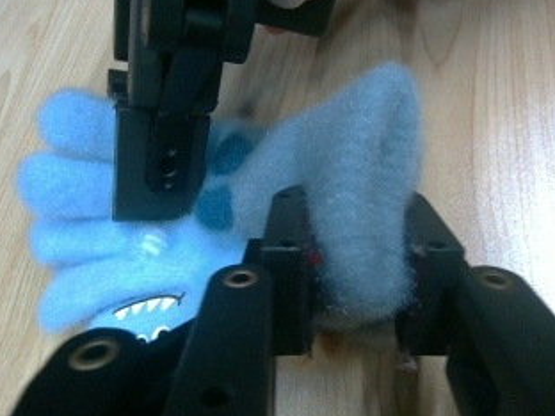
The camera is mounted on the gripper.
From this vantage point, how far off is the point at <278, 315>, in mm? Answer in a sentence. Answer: The distance between the lens and the point at <278, 315> is 77 millimetres.
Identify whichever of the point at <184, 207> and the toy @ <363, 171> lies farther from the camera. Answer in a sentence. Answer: Comparing the toy @ <363, 171> and the point at <184, 207>, the more distant object is the point at <184, 207>.
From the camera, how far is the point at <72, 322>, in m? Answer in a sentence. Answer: Relative to the camera, the point at <72, 322> sits at a depth of 0.124 metres.
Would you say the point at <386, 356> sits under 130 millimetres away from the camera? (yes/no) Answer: Yes
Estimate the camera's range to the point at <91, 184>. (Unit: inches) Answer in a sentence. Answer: From the lens, the point at <91, 184> is about 4.8 inches away.
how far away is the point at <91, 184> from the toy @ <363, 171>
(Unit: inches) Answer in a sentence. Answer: A straight line from the toy @ <363, 171> to the point at <91, 184> would be 3.3 inches long.
